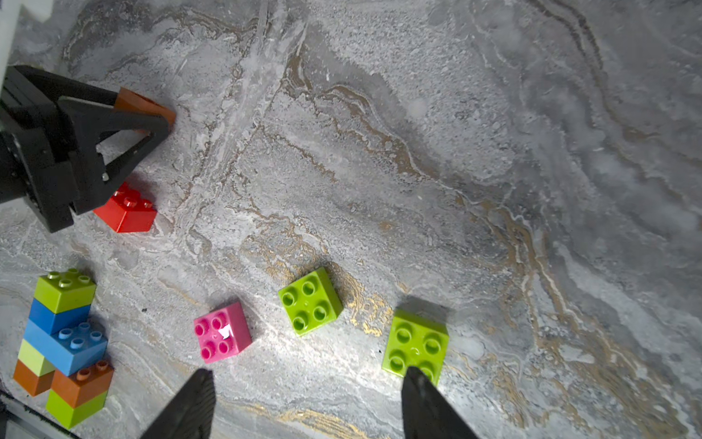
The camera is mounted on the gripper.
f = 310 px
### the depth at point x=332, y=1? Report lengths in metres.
Roughly 0.217m.

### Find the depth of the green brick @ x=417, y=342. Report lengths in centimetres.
Roughly 18.9cm.

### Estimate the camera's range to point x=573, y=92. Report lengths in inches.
Roughly 7.5in.

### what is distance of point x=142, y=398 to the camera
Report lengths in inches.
Roughly 9.9in.

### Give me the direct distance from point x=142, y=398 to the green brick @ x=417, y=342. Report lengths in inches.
Roughly 9.5in.

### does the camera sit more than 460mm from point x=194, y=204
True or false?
False.

